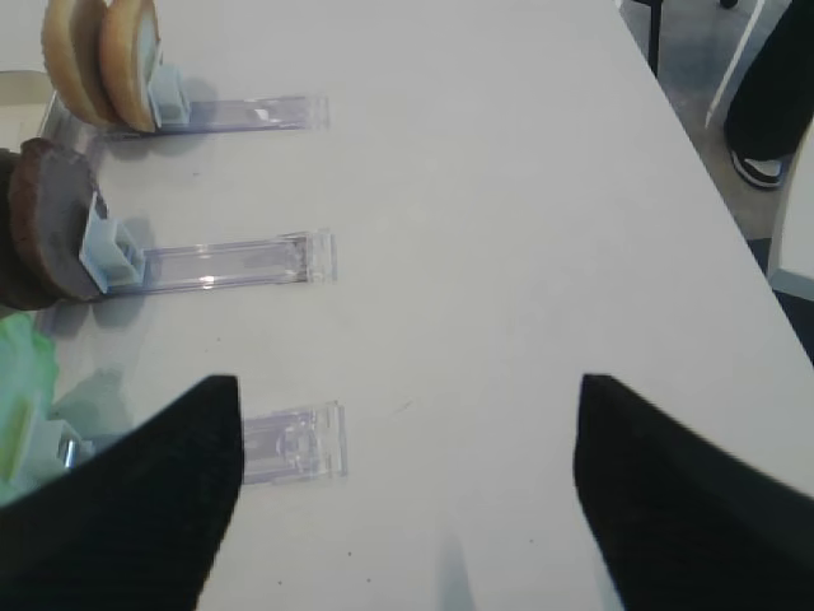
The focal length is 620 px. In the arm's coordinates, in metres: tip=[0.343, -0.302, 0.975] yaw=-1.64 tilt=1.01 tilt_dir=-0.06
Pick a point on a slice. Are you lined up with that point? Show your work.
Slice: pixel (129, 41)
Spot straight below the gripper: (412, 594)
Error right in the image ≈ -0.161 m
Error up in the image ≈ 0.274 m
Image right, in the arm's axes = (cos(yaw), sin(yaw)) = (cos(-1.64), sin(-1.64)) = (-0.069, -0.998)
Image up, in the arm's axes = (-sin(yaw), cos(yaw)) = (0.998, -0.069)
Move = error right × image right + error up × image up = -0.161 × (-0.069, -0.998) + 0.274 × (0.998, -0.069) = (0.285, 0.142) m
Target = tip + move = (0.343, -0.302) + (0.285, 0.142) = (0.628, -0.160) m
Length of the move = √(0.285² + 0.142²) = 0.318 m
Lined up (within 0.02 m)? 0.318 ≥ 0.02, so no
